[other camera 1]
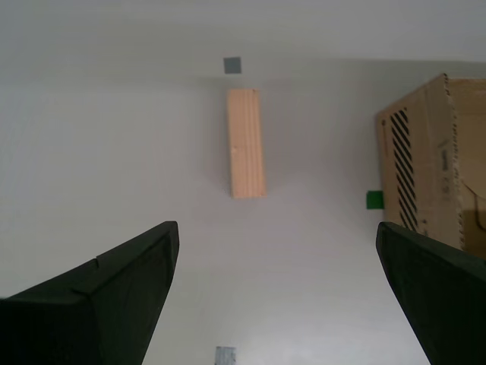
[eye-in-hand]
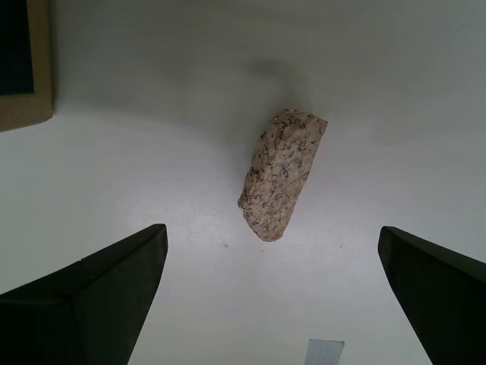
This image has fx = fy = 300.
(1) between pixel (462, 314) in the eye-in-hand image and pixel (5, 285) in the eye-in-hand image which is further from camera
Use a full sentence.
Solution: Checking pixel (462, 314) in the eye-in-hand image against pixel (5, 285) in the eye-in-hand image, the farther from the camera turns out to be pixel (5, 285) in the eye-in-hand image.
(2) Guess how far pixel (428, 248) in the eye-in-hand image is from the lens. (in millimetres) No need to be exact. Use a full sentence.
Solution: The photo places pixel (428, 248) in the eye-in-hand image at a depth of 84 millimetres.
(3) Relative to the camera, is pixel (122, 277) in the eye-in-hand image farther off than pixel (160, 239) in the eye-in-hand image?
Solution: No
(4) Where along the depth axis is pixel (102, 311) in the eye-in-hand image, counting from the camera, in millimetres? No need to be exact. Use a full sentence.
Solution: The camera depth at pixel (102, 311) in the eye-in-hand image is 67 millimetres.
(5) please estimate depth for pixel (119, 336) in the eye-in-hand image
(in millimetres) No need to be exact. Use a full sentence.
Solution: From the lens, pixel (119, 336) in the eye-in-hand image is about 75 millimetres away.
